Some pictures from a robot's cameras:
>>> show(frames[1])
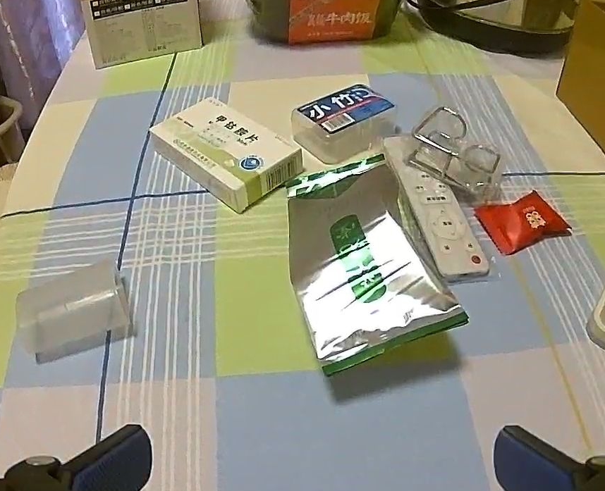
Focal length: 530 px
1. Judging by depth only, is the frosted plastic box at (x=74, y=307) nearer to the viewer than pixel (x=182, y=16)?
yes
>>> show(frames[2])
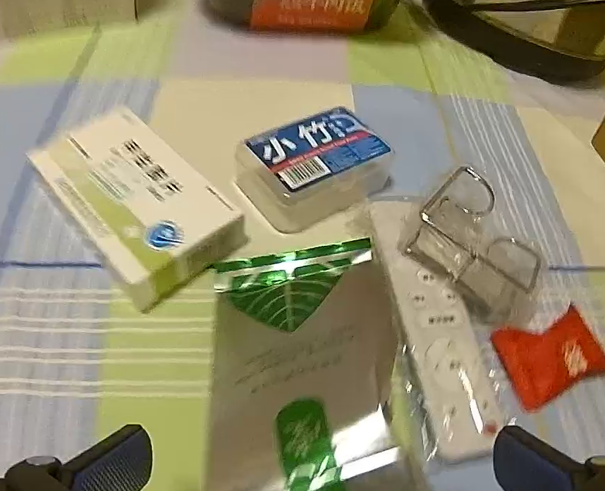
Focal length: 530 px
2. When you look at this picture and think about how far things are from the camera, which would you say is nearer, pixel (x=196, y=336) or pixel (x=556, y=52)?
Pixel (x=196, y=336), I think.
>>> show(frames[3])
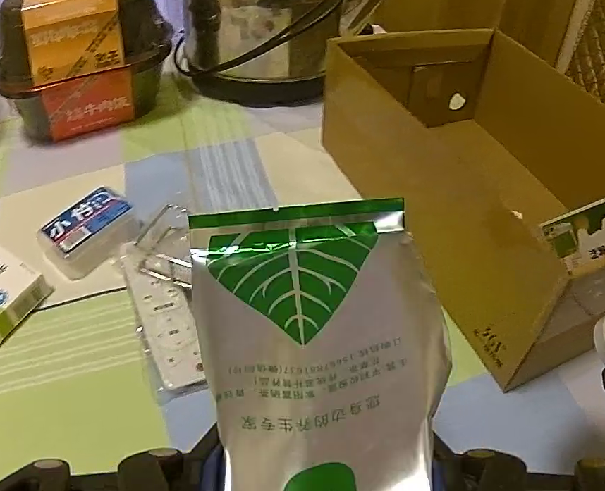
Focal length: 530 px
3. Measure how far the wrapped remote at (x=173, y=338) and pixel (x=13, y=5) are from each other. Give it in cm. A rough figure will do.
roughly 40 cm
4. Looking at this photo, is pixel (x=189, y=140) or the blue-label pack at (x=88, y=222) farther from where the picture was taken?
Pixel (x=189, y=140) sits farther back.
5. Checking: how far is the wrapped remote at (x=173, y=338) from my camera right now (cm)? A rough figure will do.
About 38 cm.
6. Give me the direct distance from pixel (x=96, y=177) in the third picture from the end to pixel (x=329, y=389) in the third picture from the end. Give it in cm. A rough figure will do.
It comes to 28 cm.
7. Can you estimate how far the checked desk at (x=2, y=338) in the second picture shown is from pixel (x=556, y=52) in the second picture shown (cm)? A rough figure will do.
I get 49 cm.
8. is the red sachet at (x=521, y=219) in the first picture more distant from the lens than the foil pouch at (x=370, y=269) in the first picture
yes
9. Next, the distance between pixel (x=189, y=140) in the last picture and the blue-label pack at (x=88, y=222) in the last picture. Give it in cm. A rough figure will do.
roughly 18 cm
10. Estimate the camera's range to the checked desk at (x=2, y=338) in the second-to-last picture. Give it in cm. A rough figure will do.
It's about 23 cm away.
